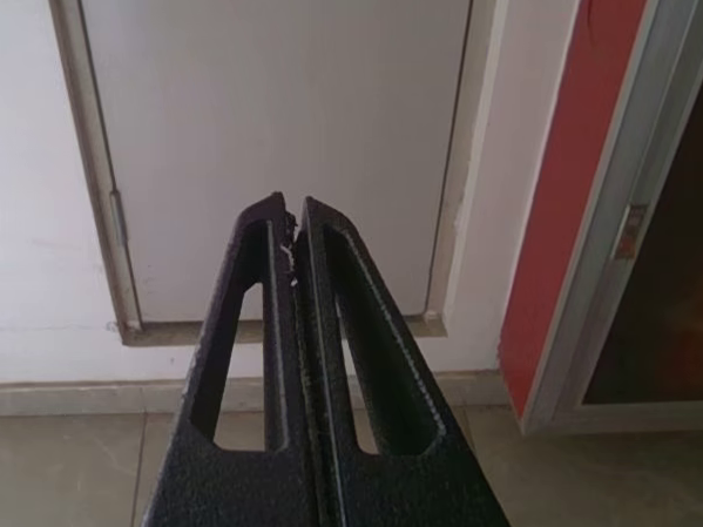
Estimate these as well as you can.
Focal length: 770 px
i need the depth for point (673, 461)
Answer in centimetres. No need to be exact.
142 centimetres
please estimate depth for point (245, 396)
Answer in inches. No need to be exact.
57 inches
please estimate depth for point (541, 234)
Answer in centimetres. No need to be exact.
116 centimetres
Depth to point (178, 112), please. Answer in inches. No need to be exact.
42 inches
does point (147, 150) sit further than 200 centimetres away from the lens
no
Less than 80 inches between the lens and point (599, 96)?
yes
